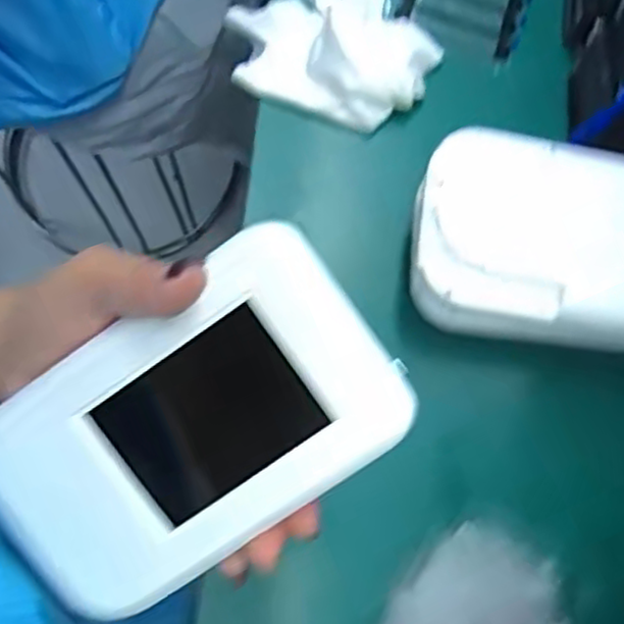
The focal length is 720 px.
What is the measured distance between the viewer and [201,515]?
268 mm

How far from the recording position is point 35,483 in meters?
0.27

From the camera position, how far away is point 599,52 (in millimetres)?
420

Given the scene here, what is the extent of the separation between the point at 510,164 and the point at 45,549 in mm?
276

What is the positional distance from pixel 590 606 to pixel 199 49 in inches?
22.70

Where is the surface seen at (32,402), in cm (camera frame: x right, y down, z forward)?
(-10.0, 3.3, 27.2)

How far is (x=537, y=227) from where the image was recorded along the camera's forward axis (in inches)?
14.31

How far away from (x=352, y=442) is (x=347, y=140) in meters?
0.25

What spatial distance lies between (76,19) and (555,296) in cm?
48.8

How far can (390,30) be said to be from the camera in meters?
0.46

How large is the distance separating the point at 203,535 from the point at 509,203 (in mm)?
221

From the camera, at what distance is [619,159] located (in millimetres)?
373

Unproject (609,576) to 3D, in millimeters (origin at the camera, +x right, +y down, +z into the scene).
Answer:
(197, 175, 453)

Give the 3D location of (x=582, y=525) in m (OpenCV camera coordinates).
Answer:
(0.186, 0.146, 0.471)

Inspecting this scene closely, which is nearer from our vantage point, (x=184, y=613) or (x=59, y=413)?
(x=59, y=413)

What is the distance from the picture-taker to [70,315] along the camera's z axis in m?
0.28

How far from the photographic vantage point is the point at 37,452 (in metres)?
0.27

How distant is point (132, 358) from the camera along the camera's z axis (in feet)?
0.86

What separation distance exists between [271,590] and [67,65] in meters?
0.48
